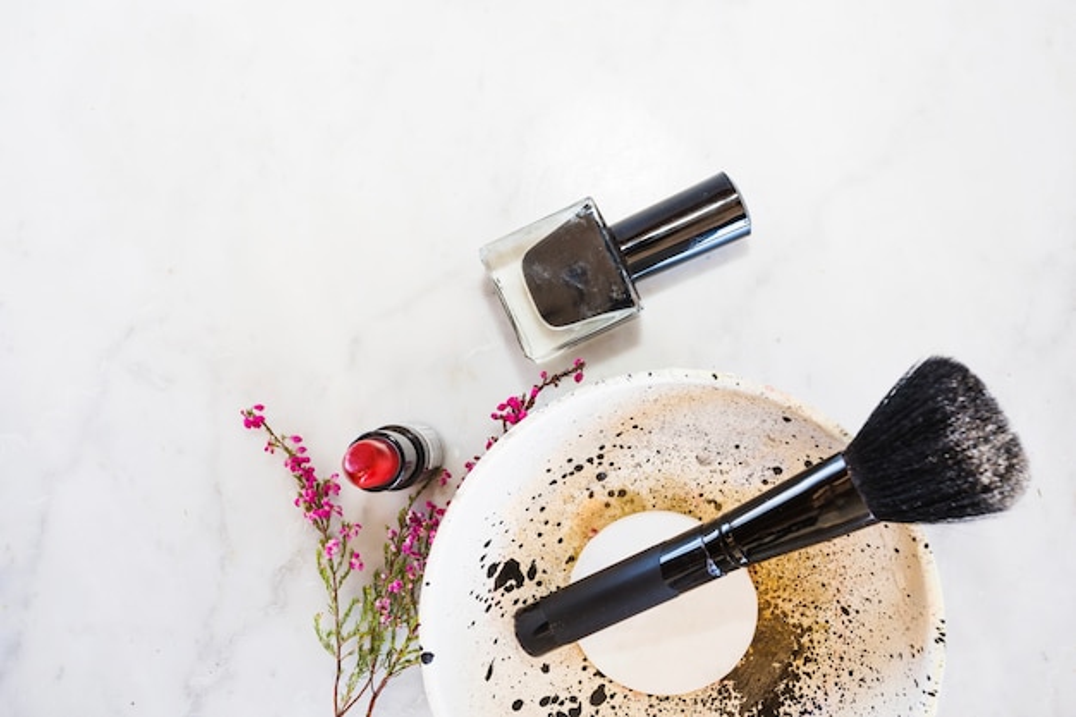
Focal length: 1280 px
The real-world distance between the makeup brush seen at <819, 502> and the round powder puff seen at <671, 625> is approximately 95 millimeters.
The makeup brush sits 340 millimeters from the camera.
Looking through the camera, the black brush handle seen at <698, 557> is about 369 millimeters away.
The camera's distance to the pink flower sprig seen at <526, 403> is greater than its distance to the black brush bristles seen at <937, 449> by 123 millimeters.
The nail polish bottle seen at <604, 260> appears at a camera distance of 427 millimeters.
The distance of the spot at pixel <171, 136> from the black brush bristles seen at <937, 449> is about 298 millimeters.
